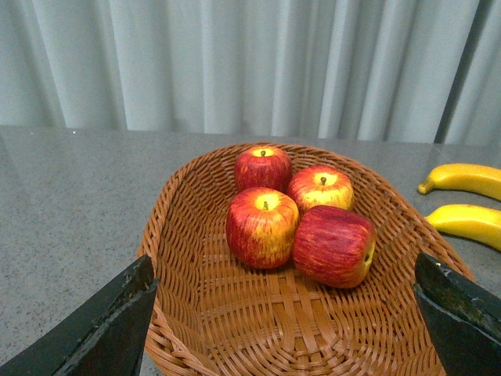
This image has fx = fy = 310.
the apple near (334, 242) camera range - 9.5 inches
the long yellow banana near (473, 222) left or right of hand - right
the apple near (334, 242) L/R - right
